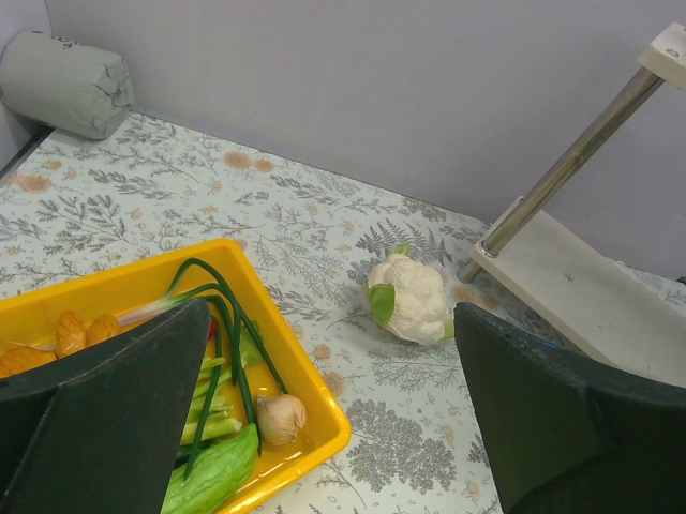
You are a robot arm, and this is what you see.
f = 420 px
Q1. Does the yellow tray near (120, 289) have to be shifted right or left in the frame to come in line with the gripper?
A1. Right

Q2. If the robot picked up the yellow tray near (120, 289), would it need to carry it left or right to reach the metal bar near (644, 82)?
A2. Right

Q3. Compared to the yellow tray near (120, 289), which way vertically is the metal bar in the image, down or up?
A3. Up

